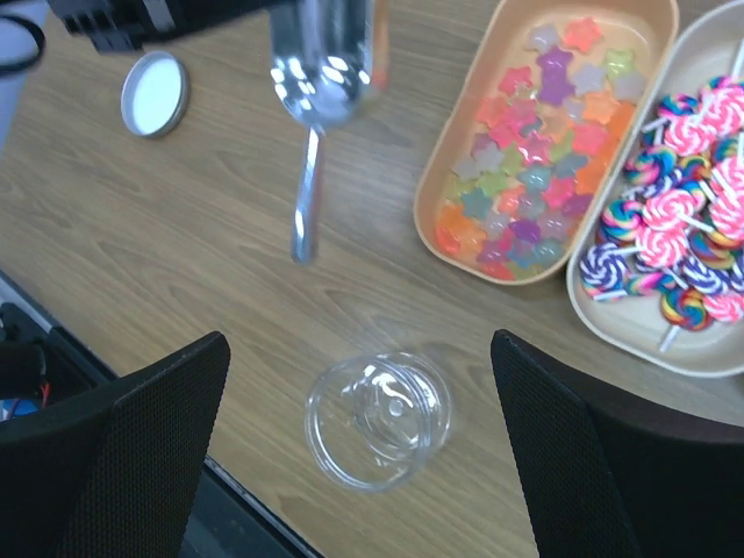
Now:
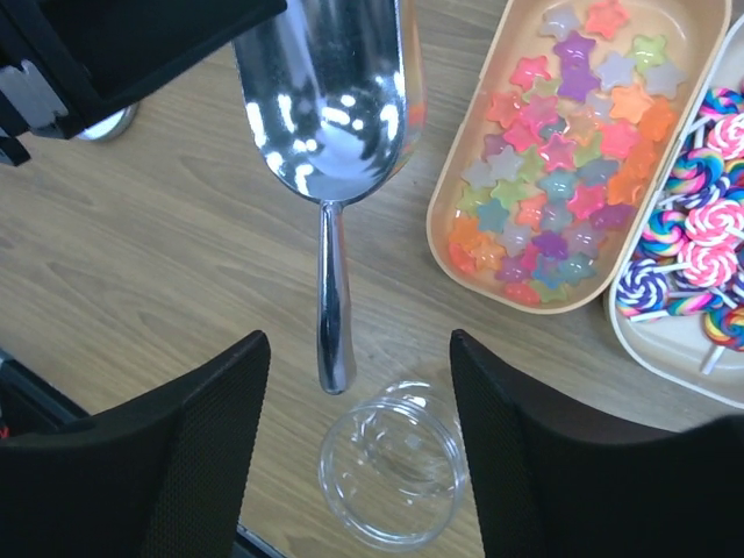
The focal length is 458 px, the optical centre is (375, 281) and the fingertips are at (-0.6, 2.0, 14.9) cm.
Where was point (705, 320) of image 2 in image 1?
[662, 301]
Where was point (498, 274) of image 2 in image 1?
[478, 256]
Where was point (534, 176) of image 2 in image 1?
[514, 170]
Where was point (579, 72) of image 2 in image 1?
[557, 80]
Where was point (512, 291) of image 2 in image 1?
[489, 270]
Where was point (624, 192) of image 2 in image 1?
[591, 183]
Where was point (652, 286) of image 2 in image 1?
[613, 267]
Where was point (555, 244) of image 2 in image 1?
[529, 229]
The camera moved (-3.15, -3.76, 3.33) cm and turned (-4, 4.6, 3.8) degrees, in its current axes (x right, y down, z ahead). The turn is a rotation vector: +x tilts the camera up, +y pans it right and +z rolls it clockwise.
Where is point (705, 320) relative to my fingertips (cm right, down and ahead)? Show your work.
In image 1: (662, 301)
Lens distortion: small
With the camera's turn undone = (662, 301) rotated by (4, -4.6, -3.8) degrees = (613, 252)
Disparity in x = 613 − 705 = -92 px
Pixels from centre = 613 − 375 = 238 px
Depth = (focal length × move right − pixels from centre × move ahead) / disparity = (458 × (-3.15) − 238 × 3.33) / (-92) = (-1442.7 − 792.54) / (-92) = -2235.24 / (-92) = 24.3 cm
Right of the camera ≈ 17.8 cm
Down from the camera ≈ 2.1 cm
Offset = (right, down, depth) − fingertips = (17.8, 2.1, 24.3) − (-0.6, 2.0, 14.9) = (18.4, 0.1, 9.4) cm
Between the fingers? no
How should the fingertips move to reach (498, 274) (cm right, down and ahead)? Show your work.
In image 1: (478, 256)
Lens distortion: small
With the camera's turn undone = (478, 256) rotated by (4, -4.6, -3.8) degrees = (438, 219)
Disparity in x = 438 − 498 = -60 px
Pixels from centre = 438 − 375 = 63 px
Depth = (focal length × move right − pixels from centre × move ahead) / disparity = (458 × (-3.15) − 63 × 3.33) / (-60) = (-1442.7 − 209.79) / (-60) = -1652.49 / (-60) = 27.5 cm
Right of the camera = (x − centre x) × depth / focal length = (498 − 375) × 27.5 / 458 = 7.4 cm
Down from the camera = (y − centre y) × depth / focal length = (274 − 281) × 27.5 / 458 = -0.4 cm
Offset = (right, down, depth) − fingertips = (7.4, -0.4, 27.5) − (-0.6, 2.0, 14.9) = (8.0, -2.4, 12.6) cm
Between the fingers? no
